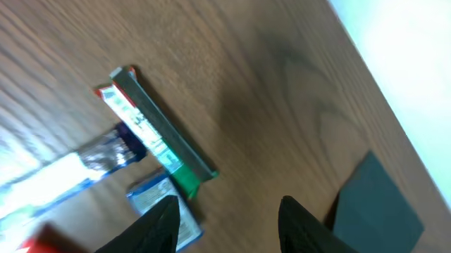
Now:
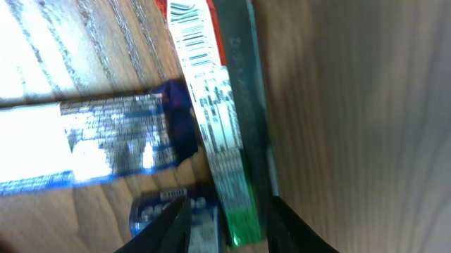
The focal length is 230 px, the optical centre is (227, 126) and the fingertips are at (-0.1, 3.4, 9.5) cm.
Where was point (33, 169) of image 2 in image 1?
[72, 182]
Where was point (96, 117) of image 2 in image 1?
[93, 150]
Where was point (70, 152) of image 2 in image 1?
[87, 169]
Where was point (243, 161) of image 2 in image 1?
[166, 143]
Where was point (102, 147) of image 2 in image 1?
[99, 162]
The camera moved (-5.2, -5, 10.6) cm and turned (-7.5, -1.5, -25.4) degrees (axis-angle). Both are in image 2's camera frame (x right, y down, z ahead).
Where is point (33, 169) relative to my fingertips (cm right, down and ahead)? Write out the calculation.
Same point in image 1: (72, 182)
Lens distortion: small
Corrected for the turn = (72, 182) rotated by (7.5, 1.5, 25.4) degrees = (79, 83)
Disparity in y = 83 − 169 = -86 px
Pixels from centre = 83 − 126 = -43 px
Depth = (focal length × move down − pixels from centre × move ahead) / disparity = (230 × (-5) − (-43) × 10.6) / (-86) = (-1150 − (-455.8)) / (-86) = -694.2 / (-86) = 8.1 cm
Right of the camera = (x − centre x) × depth / focal length = (33 − 227) × 8.1 / 230 = -6.8 cm
Down from the camera = (y − centre y) × depth / focal length = (169 − 126) × 8.1 / 230 = 1.5 cm
Offset = (right, down, depth) − fingertips = (-6.8, 1.5, 8.1) − (-0.1, 3.4, 9.5) = (-6.7, -1.9, -1.4) cm
Would the fingertips close on that exact spot? no
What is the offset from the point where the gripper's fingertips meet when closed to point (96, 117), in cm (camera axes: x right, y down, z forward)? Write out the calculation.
Same point in image 1: (93, 150)
Lens distortion: small
Corrected for the turn = (93, 150) rotated by (7.5, 1.5, 25.4) degrees = (108, 62)
Disparity in y = 62 − 117 = -55 px
Pixels from centre = 62 − 126 = -64 px
Depth = (focal length × move down − pixels from centre × move ahead) / disparity = (230 × (-5) − (-64) × 10.6) / (-55) = (-1150 − (-678.4)) / (-55) = -471.6 / (-55) = 8.6 cm
Right of the camera = (x − centre x) × depth / focal length = (96 − 227) × 8.6 / 230 = -4.9 cm
Down from the camera = (y − centre y) × depth / focal length = (117 − 126) × 8.6 / 230 = -0.3 cm
Offset = (right, down, depth) − fingertips = (-4.9, -0.3, 8.6) − (-0.1, 3.4, 9.5) = (-4.8, -3.7, -0.9) cm
Would the fingertips close on that exact spot? no
